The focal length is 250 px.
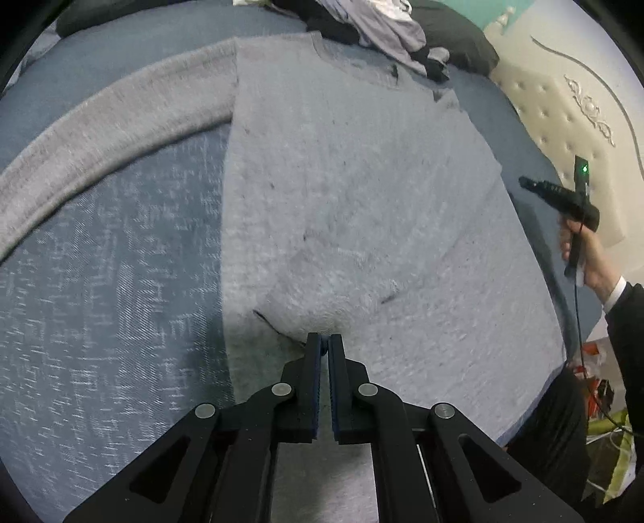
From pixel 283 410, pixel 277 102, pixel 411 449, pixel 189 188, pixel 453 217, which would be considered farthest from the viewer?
pixel 453 217

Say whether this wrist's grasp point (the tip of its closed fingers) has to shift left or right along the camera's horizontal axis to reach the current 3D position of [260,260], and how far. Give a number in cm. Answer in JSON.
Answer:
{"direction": "left", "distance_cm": 4.1}

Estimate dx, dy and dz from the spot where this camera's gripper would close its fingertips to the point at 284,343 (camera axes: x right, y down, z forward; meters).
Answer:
(-0.025, 0.007, 0.015)

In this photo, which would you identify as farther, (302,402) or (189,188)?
(189,188)

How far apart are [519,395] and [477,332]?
0.406 feet

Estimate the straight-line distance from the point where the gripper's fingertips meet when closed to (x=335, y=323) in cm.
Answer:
3.0

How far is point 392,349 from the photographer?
168mm

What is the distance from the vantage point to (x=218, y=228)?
16.0 centimetres

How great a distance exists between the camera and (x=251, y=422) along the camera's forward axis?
0.200ft

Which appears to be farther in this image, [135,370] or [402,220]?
[402,220]

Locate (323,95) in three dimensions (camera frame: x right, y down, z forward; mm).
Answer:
(-4, -198, 222)

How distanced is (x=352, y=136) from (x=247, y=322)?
0.644 feet

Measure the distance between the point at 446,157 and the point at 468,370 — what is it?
0.265 metres

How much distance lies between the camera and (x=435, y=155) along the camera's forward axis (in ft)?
0.874

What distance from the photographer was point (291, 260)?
16.1cm

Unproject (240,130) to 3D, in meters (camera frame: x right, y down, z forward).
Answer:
(-0.068, -0.114, 0.165)

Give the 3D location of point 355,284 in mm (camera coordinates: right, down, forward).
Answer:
(21, 7, 172)

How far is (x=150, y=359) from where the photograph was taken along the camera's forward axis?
4.48 inches

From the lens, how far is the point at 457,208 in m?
0.248

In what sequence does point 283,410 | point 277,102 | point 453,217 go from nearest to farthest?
1. point 283,410
2. point 277,102
3. point 453,217

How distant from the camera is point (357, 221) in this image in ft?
0.618

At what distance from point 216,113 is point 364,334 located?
0.718 ft

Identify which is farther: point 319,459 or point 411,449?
point 319,459

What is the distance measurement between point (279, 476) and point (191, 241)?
0.525 feet

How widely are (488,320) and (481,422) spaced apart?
10.7cm

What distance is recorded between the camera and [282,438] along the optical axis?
0.211ft

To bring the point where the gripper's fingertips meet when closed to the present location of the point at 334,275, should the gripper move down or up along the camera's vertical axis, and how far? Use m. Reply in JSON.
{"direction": "up", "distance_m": 0.034}
